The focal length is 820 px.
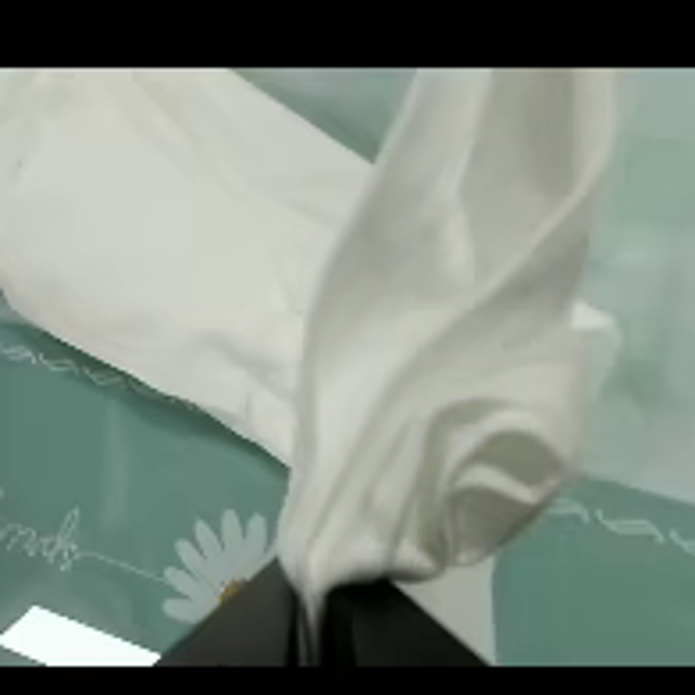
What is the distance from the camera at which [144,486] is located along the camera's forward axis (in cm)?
50.7

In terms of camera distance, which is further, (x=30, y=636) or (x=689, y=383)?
(x=30, y=636)

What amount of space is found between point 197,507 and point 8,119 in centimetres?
26.6

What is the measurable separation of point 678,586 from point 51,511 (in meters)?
0.38

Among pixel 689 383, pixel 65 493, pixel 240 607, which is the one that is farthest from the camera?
pixel 65 493

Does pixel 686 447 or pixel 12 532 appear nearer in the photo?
pixel 686 447

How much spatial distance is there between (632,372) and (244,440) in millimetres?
217

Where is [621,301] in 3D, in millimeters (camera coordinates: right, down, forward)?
(133, -22, 406)

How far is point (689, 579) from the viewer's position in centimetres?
40.3

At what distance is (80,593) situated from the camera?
0.53 m

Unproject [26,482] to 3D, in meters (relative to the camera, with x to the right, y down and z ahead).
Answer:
(-0.217, 0.091, 0.538)

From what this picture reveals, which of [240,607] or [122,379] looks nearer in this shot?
[240,607]

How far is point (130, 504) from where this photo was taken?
1.677ft

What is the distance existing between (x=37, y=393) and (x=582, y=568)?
356mm

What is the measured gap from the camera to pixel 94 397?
0.52 m

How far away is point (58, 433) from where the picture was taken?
52.8cm

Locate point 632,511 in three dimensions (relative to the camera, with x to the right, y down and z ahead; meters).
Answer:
(0.142, 0.082, 0.411)

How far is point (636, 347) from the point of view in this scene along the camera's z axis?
0.41 metres

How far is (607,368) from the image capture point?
0.41 m

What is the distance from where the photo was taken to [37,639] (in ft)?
1.76

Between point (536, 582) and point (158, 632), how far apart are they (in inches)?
9.50

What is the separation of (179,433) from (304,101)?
206mm

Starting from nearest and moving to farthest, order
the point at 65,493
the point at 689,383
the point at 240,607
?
the point at 240,607
the point at 689,383
the point at 65,493
